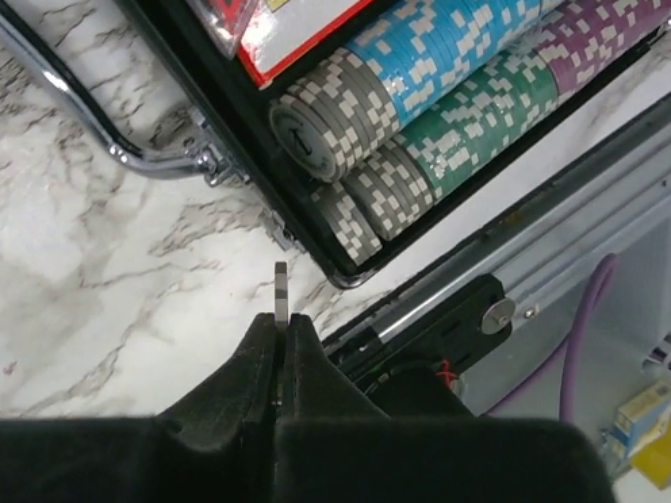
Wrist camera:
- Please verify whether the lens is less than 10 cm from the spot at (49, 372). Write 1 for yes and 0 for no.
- 0
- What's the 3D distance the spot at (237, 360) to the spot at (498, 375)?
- Best guess: 0.365 m.
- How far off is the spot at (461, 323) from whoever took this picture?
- 0.360 m or so.
